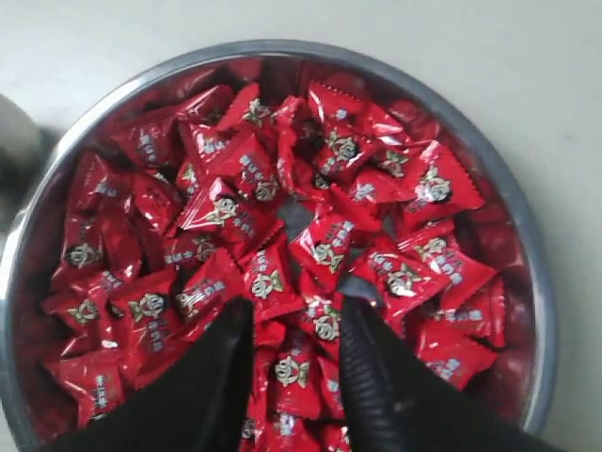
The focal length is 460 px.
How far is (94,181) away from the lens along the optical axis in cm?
22.2

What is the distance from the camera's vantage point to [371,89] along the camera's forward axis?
21.6cm

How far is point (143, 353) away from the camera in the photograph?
0.202 metres

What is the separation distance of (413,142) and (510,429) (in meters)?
0.165

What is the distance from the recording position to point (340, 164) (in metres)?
0.213

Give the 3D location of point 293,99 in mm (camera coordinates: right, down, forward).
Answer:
(-2, -47, 203)

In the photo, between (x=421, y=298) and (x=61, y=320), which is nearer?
(x=421, y=298)

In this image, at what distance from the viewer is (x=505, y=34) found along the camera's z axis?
9.58 inches

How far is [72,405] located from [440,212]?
7.38 inches

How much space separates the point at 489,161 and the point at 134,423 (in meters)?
0.171

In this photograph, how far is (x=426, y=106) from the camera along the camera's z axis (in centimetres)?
20.3

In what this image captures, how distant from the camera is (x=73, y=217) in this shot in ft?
0.731

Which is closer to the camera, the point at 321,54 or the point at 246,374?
the point at 246,374

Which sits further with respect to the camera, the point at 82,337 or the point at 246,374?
the point at 82,337

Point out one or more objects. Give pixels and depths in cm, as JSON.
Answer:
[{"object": "candies", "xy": [296, 368], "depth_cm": 20.2}, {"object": "bowl", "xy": [538, 283], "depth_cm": 18.1}]

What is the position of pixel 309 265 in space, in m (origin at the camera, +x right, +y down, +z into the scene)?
(0.005, 0.028, 0.224)

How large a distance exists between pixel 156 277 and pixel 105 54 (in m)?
0.139

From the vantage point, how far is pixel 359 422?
9.4 centimetres
